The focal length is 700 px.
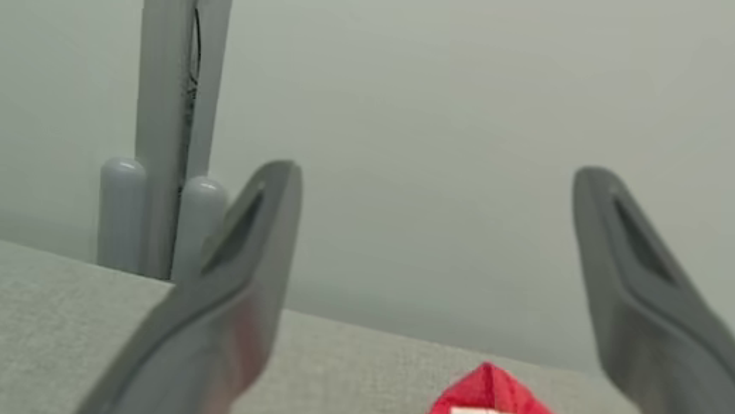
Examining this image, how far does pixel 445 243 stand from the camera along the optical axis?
63.3 centimetres

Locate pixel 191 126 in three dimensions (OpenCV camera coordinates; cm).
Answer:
(-14.7, -6.9, 60.0)

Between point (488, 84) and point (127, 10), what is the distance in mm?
284

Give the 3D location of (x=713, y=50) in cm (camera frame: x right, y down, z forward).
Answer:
(26.2, -11.9, 49.3)

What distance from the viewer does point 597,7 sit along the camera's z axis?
1.601 ft

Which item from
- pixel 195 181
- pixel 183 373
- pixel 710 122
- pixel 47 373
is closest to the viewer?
pixel 183 373

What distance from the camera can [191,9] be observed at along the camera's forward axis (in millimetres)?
539

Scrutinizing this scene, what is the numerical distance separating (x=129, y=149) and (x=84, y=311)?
31.2 cm

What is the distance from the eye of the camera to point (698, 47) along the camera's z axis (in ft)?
1.62

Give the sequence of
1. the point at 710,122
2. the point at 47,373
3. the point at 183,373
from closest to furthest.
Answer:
the point at 183,373, the point at 47,373, the point at 710,122

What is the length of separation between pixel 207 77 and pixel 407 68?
163 mm

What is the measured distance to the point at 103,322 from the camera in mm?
329

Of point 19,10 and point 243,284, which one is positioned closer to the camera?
point 243,284

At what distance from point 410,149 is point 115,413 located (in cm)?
51.7

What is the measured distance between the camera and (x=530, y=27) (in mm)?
505

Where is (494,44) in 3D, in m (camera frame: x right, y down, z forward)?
(0.097, -0.125, 0.517)

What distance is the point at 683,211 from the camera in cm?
57.7

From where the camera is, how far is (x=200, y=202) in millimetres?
636

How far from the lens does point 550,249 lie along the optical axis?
618 mm

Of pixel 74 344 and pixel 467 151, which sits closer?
pixel 74 344

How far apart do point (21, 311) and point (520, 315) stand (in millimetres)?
460

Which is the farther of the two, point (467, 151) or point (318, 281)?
point (318, 281)

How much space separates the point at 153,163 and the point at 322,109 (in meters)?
0.17
